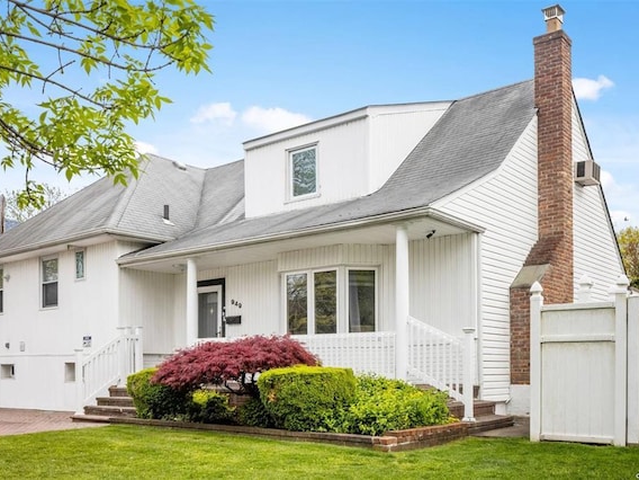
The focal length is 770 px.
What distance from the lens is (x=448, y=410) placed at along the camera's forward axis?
1105 cm

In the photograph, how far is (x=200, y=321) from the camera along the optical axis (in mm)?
17816

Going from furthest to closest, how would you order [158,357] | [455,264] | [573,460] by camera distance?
[158,357] > [455,264] > [573,460]

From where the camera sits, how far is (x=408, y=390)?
11.1 metres

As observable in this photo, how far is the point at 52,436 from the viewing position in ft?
36.5

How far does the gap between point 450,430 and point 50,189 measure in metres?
36.1

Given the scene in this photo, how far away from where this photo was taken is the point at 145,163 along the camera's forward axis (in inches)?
787

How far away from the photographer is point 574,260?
1561cm

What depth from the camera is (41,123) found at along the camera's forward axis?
24.5 feet

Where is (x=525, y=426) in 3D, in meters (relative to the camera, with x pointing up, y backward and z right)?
(-2.89, -11.95, 3.21)

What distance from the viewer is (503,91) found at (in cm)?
1660

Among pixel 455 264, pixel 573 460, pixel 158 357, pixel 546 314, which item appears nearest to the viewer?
pixel 573 460

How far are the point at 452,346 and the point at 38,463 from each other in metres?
6.49

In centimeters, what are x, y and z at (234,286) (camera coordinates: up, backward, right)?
(-103, -1696, -188)

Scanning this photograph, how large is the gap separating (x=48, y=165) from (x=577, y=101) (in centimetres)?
1208

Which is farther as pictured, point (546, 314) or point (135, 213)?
point (135, 213)

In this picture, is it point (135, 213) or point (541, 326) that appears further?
point (135, 213)

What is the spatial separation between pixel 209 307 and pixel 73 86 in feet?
34.6

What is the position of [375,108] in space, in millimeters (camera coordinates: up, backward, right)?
(2641, -15490, 1122)

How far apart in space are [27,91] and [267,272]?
8.33 metres

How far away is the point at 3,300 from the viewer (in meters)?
20.4

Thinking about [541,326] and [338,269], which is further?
[338,269]

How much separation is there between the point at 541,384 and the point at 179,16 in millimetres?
6327
